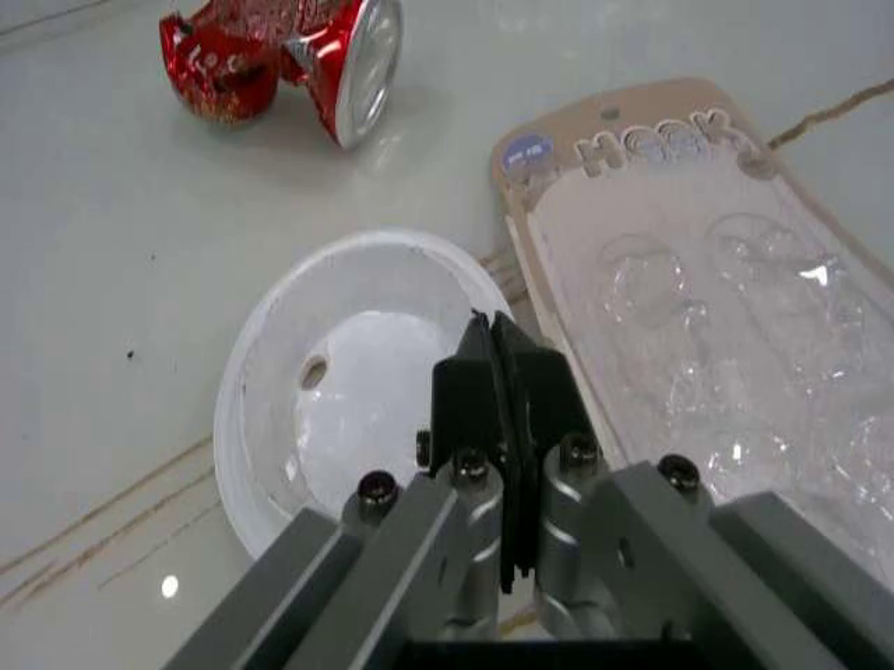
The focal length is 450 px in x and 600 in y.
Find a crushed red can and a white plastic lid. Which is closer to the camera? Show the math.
Crushed red can: at (280, 57), depth ~ 19.7 cm
White plastic lid: at (342, 405), depth ~ 15.4 cm
Depths: 15.4 < 19.7
Answer: white plastic lid
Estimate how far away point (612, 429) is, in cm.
13.8
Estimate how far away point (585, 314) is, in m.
0.157
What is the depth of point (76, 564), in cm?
14.3
